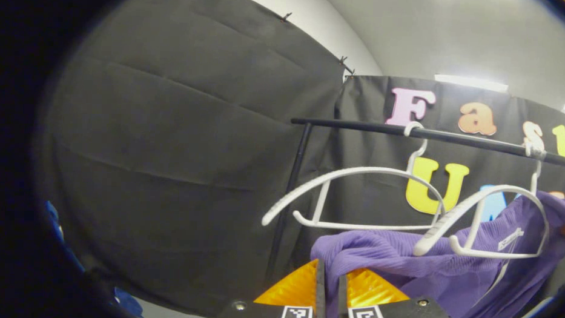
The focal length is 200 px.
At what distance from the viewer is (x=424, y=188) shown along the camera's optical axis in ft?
2.36

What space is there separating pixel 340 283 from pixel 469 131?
44.23 inches

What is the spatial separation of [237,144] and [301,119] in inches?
17.99

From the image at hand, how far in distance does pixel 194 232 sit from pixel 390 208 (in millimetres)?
899

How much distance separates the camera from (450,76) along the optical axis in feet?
5.77

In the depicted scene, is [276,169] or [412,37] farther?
[412,37]

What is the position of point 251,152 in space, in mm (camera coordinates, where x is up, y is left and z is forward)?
(31, 142, 873)

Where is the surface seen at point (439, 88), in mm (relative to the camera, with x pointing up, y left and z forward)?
(516, -942, 826)

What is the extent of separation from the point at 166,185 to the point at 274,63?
0.84 meters

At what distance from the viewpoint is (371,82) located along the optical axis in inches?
45.14

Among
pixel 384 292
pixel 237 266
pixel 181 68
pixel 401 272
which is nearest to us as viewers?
pixel 384 292

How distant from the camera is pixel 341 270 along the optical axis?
0.11 m

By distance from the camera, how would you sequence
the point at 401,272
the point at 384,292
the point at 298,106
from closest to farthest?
the point at 384,292, the point at 401,272, the point at 298,106

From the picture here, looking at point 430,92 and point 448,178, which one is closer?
point 448,178

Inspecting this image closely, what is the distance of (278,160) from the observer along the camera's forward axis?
3.160ft

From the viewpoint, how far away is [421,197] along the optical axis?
0.72 metres

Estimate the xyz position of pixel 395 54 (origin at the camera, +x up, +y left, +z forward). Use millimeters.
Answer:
(1826, -1584, 2146)

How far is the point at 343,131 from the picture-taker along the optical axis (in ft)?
3.53

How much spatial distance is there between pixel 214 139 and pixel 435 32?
2.69 metres

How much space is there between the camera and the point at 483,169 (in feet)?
1.77

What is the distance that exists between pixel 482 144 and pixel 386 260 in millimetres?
255

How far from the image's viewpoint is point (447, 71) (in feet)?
5.78
